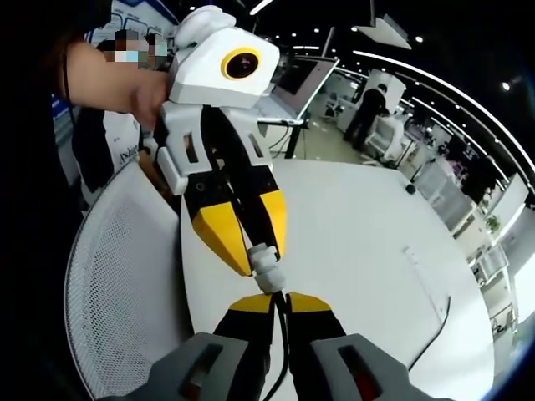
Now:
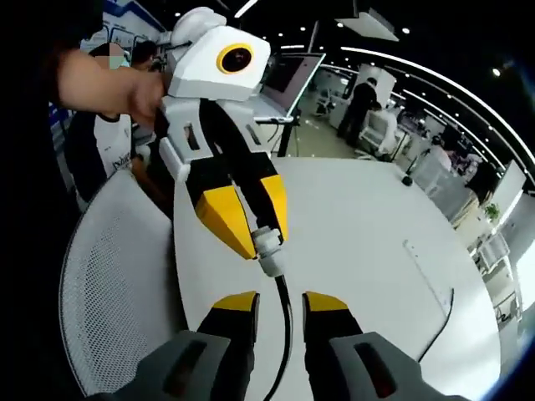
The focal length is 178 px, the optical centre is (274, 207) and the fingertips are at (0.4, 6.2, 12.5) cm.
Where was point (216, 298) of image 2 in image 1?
[232, 301]
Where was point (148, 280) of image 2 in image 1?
[154, 275]
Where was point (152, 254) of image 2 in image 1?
[159, 249]
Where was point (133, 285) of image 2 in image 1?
[140, 280]
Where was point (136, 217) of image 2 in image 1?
[144, 212]
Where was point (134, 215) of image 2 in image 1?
[142, 209]
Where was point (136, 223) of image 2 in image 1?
[144, 217]
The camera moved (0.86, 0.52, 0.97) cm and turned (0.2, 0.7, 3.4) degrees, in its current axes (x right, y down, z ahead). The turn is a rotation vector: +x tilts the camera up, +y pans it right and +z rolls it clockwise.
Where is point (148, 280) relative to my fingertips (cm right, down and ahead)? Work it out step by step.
Match in image 1: (154, 275)
Lens distortion: too large to triangulate
Estimated depth ≈ 21.4 cm
Right of the camera ≈ -20.3 cm
Down from the camera ≈ 11.7 cm
From the fingertips = (right, down, depth) − fingertips = (-20.3, 11.7, 21.4) − (0.4, 6.2, 12.5) = (-20.7, 5.5, 8.9) cm
Between the fingers? no
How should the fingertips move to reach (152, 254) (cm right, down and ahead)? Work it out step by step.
Match in image 1: (159, 249)
Lens distortion: too large to triangulate
Estimated depth ≈ 24.9 cm
Right of the camera ≈ -21.4 cm
Down from the camera ≈ 8.2 cm
From the fingertips = (right, down, depth) − fingertips = (-21.4, 8.2, 24.9) − (0.4, 6.2, 12.5) = (-21.8, 2.0, 12.4) cm
Between the fingers? no
